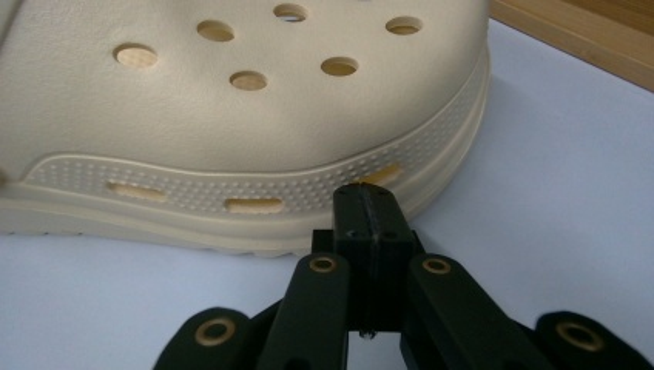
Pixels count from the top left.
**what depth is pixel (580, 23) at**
16.0 cm

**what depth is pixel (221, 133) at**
10.0 cm

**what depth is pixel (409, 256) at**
7.4 cm

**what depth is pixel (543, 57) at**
16.4 cm

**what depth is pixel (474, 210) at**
13.5 cm

